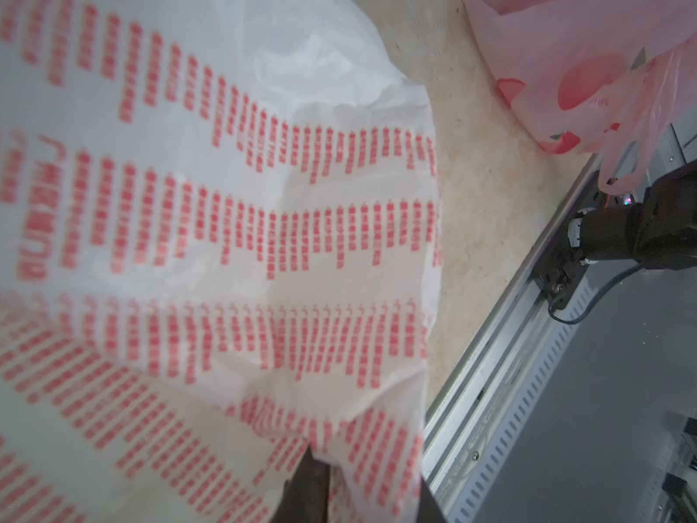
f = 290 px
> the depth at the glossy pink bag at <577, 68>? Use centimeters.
around 28.0 cm
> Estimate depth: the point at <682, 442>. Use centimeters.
around 52.7 cm
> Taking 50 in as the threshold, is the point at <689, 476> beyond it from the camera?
no
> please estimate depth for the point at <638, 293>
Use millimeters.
around 467 mm
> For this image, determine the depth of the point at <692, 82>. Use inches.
around 11.0 in
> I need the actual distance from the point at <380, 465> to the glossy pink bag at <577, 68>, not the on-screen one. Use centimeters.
around 36.3 cm
